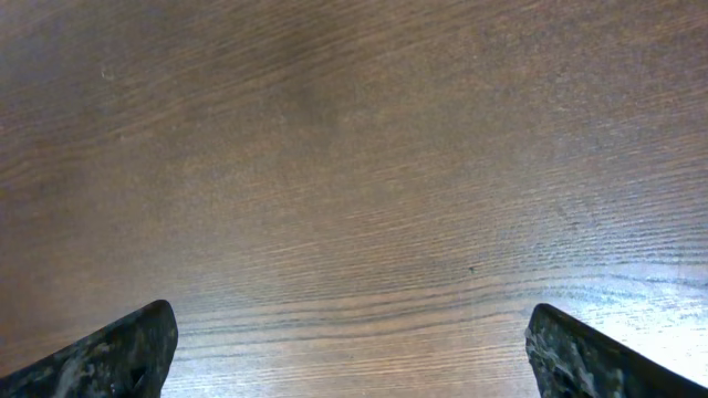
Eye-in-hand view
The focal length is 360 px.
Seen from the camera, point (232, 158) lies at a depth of 24.4 cm.
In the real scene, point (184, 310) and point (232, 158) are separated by 12.5 cm, point to point.
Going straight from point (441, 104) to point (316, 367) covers 19.5 cm.
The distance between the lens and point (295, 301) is 24.9 cm.
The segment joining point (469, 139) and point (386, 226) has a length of 7.2 cm.
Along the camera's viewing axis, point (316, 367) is 25.3 cm out.
